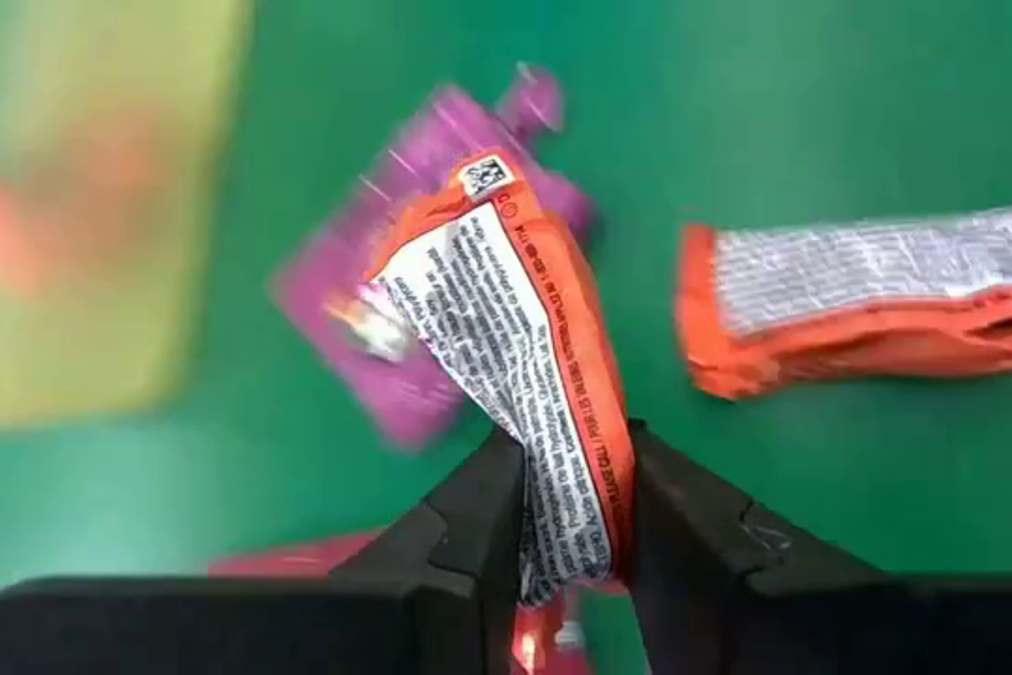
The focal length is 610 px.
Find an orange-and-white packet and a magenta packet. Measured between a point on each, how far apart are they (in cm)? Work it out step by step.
Orange-and-white packet: pixel (947, 297), depth ~ 11.5 cm
Magenta packet: pixel (405, 390), depth ~ 15.6 cm
Offset in the image plane ~ 11.3 cm
Depth offset = 15.6 - 11.5 = 4.1 cm
Total distance = sqrt(offset in the image plane**2 + depth offset**2) = sqrt(11.3**2 + 4.1**2) = 12.0 cm
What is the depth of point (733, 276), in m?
0.137
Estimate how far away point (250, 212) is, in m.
0.193
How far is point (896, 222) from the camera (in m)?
0.137
